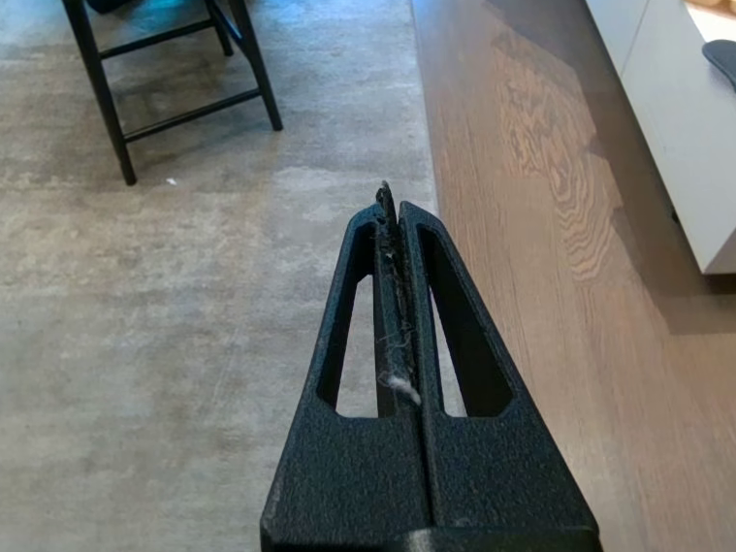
estimated depth of the spot at pixel (551,99) (cm): 166
camera-to-spot at pixel (281,220) distance (cm): 145
more remote of the spot at pixel (613,491) and the spot at pixel (723,313): spot at pixel (723,313)
viewer distance to the spot at pixel (48,429) (cm): 118
viewer distance to the spot at pixel (67,470) (cm): 114
the spot at pixel (49,90) distance from lens (cm): 174
